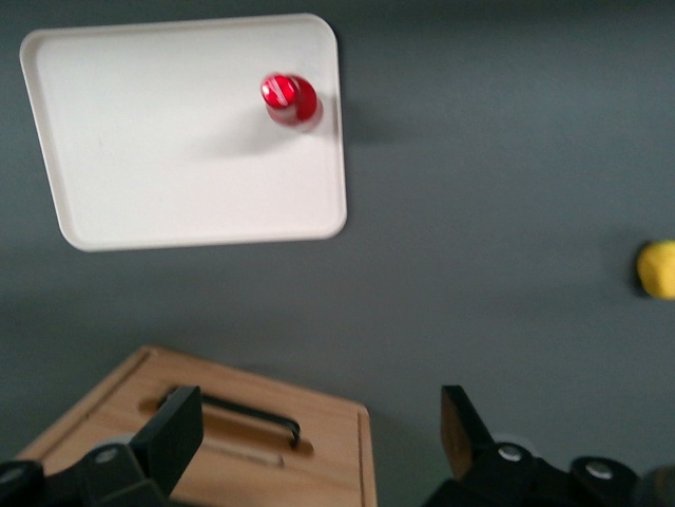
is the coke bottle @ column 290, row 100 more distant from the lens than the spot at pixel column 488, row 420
no
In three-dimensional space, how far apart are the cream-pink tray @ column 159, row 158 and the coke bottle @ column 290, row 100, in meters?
0.267 m
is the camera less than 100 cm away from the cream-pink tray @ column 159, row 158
yes
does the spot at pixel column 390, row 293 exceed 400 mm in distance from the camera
yes
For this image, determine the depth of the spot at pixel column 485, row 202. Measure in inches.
21.0 in
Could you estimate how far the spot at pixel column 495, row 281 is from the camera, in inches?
22.1 in
